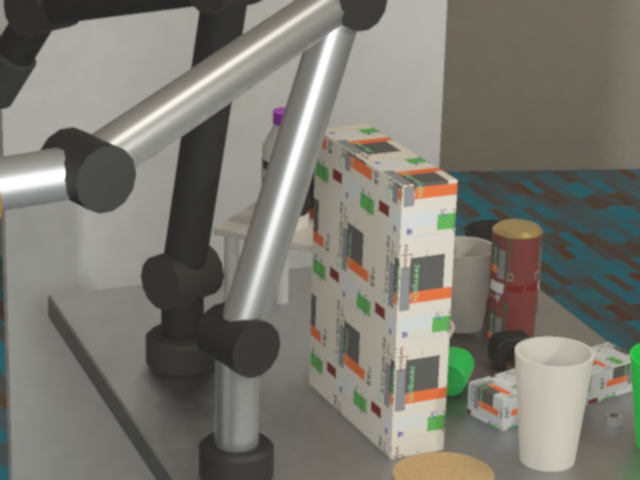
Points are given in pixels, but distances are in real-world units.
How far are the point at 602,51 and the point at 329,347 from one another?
9.796 feet

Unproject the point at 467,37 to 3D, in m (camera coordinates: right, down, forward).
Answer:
(0.350, -0.481, 4.834)

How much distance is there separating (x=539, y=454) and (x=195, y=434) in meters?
0.333

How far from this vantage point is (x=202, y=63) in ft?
5.441

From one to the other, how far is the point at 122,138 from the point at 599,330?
8.386 feet

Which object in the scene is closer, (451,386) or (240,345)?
(240,345)

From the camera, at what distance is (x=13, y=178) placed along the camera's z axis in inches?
59.94

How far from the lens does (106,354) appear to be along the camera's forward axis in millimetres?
2151

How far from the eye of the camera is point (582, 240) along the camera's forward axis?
450.1 centimetres

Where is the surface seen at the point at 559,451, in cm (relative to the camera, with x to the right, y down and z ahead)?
(22.5, 19.8, 190.8)

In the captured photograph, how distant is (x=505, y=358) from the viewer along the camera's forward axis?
2.135 metres

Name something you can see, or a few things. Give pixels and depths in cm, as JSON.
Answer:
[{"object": "cup", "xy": [551, 399], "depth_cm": 188.3}, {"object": "box", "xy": [382, 288], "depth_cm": 190.3}]

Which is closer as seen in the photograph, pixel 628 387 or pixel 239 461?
pixel 239 461

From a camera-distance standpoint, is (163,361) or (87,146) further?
(163,361)

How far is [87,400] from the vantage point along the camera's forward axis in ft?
8.410

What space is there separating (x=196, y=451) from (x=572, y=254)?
257.0cm

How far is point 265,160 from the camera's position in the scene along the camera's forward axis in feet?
6.972

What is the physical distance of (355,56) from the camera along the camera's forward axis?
2539 millimetres
